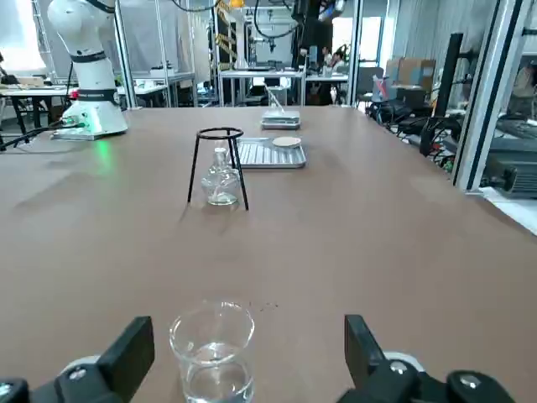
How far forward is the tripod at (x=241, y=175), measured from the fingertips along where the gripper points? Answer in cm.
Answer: 40.8
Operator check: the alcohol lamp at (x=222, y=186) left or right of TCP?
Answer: left
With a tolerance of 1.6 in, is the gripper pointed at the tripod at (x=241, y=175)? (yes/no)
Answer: No.
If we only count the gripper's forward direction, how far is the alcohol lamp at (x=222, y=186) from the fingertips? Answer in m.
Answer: 0.418
